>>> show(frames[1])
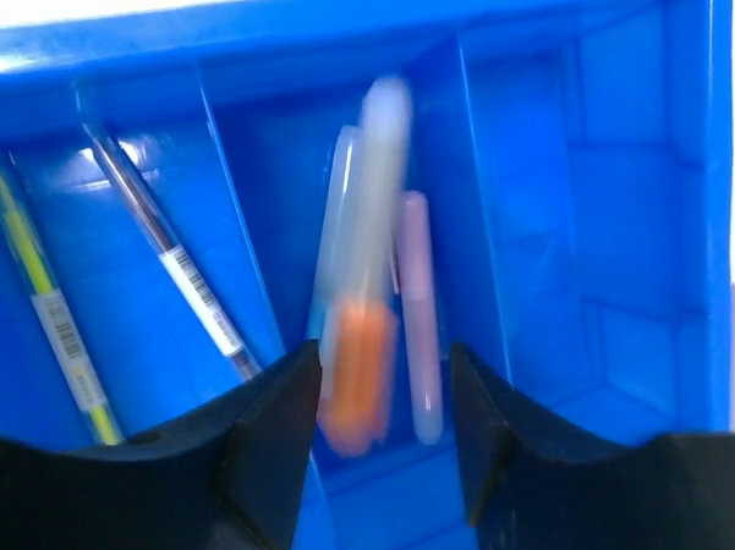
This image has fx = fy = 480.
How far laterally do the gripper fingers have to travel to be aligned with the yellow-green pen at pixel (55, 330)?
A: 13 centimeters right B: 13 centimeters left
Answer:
B
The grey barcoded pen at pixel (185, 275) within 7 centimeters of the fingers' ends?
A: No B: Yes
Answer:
A
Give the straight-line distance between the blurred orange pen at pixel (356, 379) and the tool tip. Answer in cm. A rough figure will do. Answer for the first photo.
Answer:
4 centimeters
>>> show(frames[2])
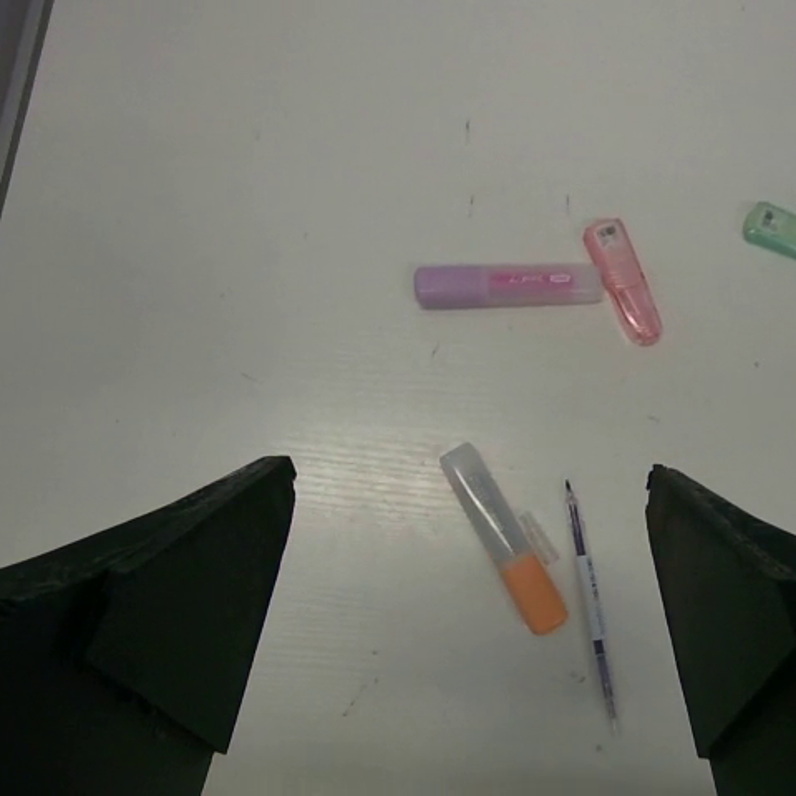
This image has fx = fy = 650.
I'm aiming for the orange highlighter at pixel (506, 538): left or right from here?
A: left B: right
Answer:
B
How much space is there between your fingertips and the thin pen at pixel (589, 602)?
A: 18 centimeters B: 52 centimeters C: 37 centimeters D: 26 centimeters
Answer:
D
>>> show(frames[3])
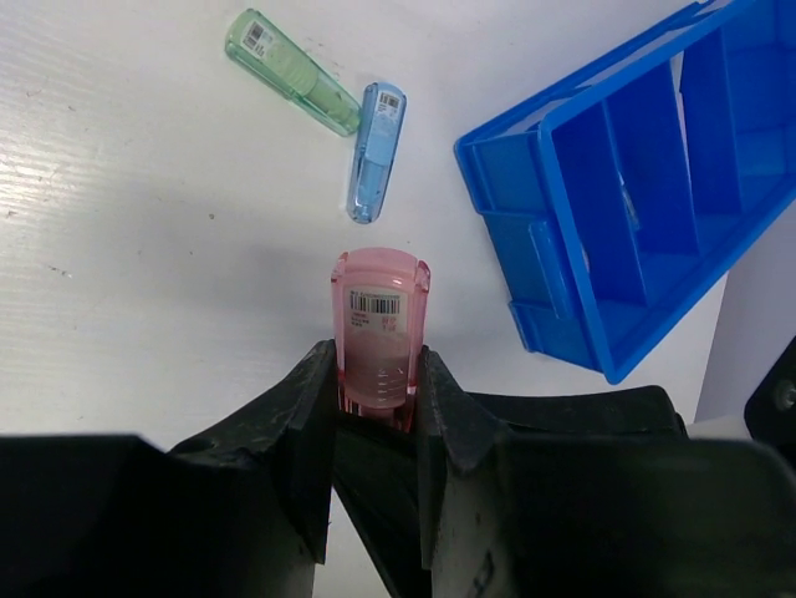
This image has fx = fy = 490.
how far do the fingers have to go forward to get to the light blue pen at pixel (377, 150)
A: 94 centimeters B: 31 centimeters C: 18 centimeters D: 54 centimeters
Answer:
C
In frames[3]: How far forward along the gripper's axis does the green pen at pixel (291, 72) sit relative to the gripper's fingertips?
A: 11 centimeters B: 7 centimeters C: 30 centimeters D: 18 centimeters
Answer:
D
